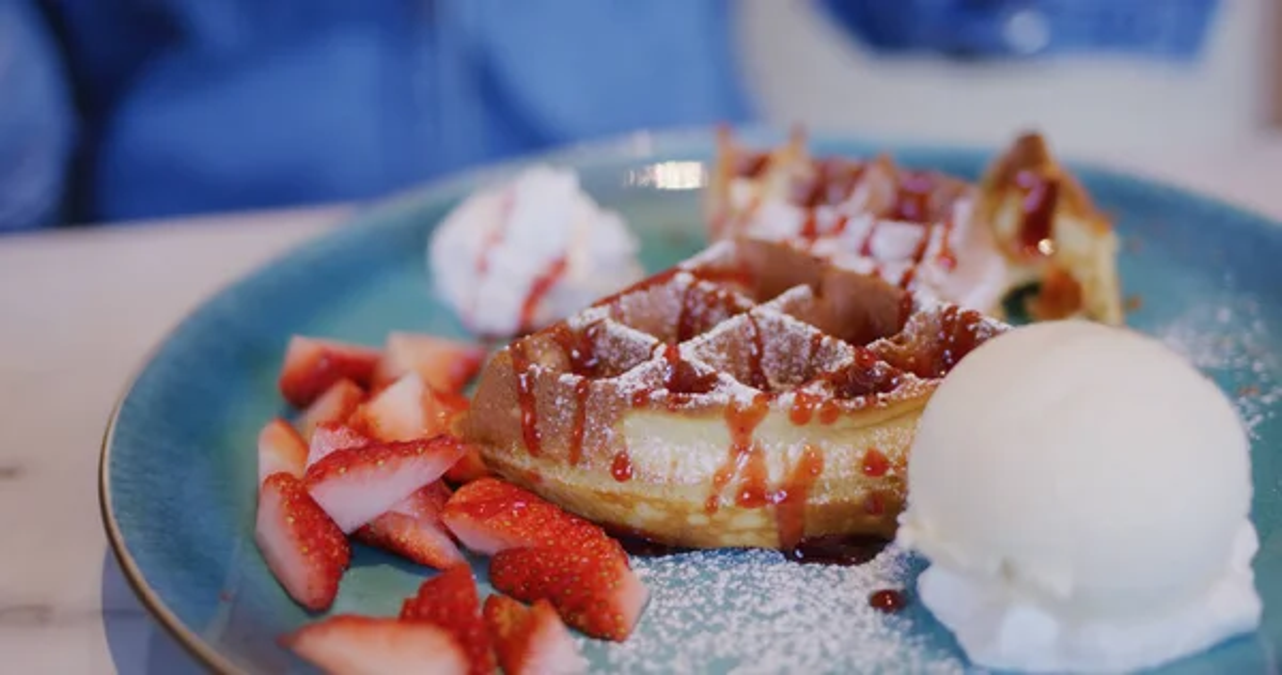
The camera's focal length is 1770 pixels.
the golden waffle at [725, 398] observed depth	31.8 centimeters
